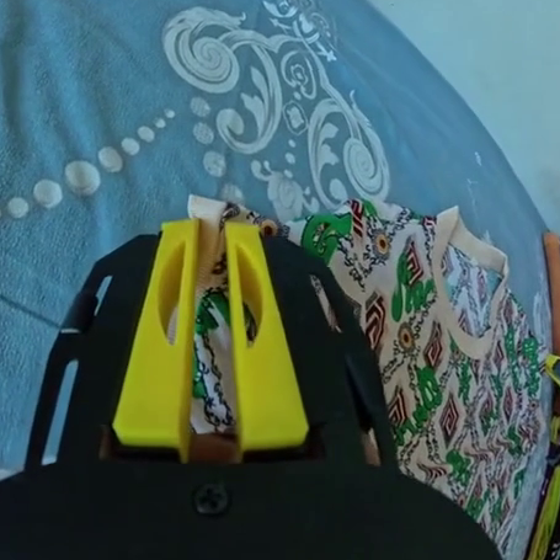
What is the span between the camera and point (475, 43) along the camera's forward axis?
0.599 metres

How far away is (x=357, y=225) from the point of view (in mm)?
345

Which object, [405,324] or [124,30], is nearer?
[124,30]

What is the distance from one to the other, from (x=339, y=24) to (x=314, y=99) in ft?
0.697

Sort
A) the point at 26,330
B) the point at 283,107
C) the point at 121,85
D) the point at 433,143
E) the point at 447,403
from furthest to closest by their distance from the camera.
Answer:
the point at 433,143 → the point at 447,403 → the point at 283,107 → the point at 121,85 → the point at 26,330

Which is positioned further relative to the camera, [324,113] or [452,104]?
[452,104]

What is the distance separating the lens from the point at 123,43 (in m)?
0.233

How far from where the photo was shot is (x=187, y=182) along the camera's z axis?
254 millimetres

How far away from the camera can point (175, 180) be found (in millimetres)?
248

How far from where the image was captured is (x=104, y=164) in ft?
0.700

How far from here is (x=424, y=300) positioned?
1.393 ft

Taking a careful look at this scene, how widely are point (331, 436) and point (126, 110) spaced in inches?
10.41

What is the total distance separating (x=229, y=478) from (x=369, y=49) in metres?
0.618

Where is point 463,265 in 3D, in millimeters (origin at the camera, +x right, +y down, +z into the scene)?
(291, -16, 516)

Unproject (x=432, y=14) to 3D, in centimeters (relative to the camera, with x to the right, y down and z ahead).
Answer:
(35.2, -53.2, 56.1)

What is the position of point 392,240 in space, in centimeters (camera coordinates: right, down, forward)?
(12.9, -4.2, 38.8)

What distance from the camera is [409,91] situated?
21.03 inches

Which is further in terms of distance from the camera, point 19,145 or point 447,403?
point 447,403

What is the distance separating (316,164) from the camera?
350 millimetres

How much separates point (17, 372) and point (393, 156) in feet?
1.566

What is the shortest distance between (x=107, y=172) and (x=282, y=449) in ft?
0.725

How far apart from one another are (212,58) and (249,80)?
0.045 meters

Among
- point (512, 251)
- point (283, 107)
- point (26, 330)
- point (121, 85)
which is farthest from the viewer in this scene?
point (512, 251)
